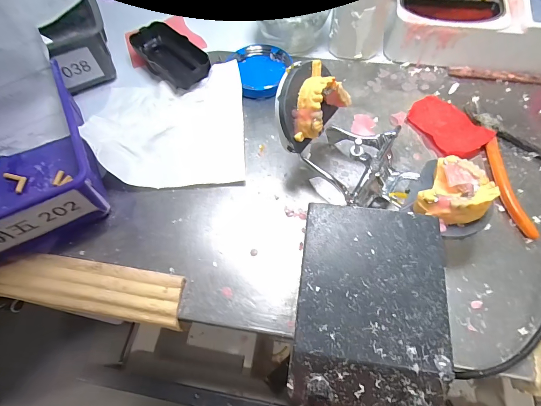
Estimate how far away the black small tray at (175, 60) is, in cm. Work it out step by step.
Endpoints: (138, 30), (201, 81)
True size ≈ 10.0 cm
Size in pixels = √((201 - 138)² + (81 - 30)²) = 81 px
Focal length ≈ 320 px
Distance from the camera = focal length · true size / size in pixels = 320 · 10.0 / 81 = 39.5 cm
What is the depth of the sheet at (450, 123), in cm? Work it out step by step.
Endpoints: (411, 106), (479, 150)
True size ≈ 8.6 cm
Size in pixels = √((479 - 411)² + (150 - 106)²) = 81 px
Distance from the camera = focal length · true size / size in pixels = 320 · 8.6 / 81 = 34.0 cm
